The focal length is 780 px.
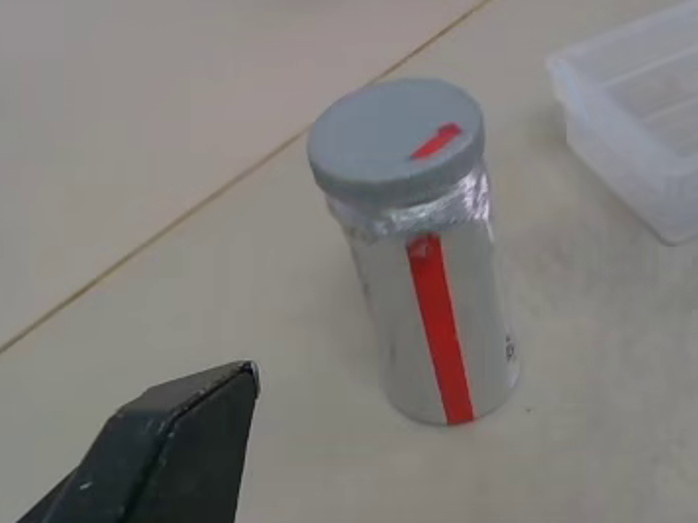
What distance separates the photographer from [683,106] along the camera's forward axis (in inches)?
13.55

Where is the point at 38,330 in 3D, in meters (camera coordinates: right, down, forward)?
(-0.134, 0.031, 0.351)

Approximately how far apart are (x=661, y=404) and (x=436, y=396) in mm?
75

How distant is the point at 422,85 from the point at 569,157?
0.147m

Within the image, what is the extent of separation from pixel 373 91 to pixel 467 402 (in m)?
0.103

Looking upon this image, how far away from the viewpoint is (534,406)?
0.255 meters

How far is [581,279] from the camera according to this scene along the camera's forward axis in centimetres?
29.2

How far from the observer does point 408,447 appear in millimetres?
256

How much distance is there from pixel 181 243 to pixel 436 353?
172 millimetres

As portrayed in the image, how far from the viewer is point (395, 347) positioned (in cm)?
24.3

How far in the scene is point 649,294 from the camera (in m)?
0.277

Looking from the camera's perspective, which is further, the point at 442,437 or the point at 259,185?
the point at 259,185

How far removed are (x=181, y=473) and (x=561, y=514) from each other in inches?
6.97

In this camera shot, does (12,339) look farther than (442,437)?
Yes

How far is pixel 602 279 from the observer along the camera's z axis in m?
0.289

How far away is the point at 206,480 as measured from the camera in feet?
0.270

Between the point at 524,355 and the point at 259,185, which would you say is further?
the point at 259,185

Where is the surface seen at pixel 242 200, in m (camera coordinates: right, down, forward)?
(-0.050, -0.028, 0.384)

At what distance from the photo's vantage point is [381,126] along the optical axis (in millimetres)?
216

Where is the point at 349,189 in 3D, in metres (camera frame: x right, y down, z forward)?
(0.001, -0.019, 0.209)

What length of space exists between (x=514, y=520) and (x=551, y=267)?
0.112m
